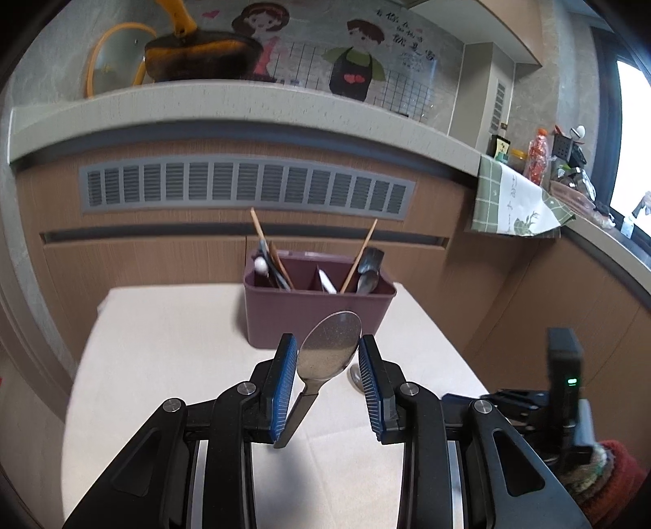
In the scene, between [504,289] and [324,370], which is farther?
[504,289]

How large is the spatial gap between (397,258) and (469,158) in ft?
0.871

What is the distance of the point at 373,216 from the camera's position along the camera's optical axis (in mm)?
440

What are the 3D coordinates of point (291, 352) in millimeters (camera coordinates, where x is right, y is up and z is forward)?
(-16, -35, 111)

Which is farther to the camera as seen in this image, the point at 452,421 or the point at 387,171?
the point at 387,171

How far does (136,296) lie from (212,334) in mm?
171

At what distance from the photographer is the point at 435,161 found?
15.53 inches

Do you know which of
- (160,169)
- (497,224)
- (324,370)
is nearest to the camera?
(324,370)

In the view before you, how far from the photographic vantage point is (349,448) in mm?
224

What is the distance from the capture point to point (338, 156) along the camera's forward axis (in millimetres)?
362

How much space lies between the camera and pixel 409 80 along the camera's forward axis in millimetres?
777

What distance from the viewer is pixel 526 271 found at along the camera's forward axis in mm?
655

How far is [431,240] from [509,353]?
0.590 meters

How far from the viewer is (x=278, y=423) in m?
0.070

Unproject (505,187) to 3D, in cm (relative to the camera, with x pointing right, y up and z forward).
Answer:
(42.5, 20.8, 45.6)

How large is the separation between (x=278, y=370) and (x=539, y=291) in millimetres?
887

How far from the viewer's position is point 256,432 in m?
0.065
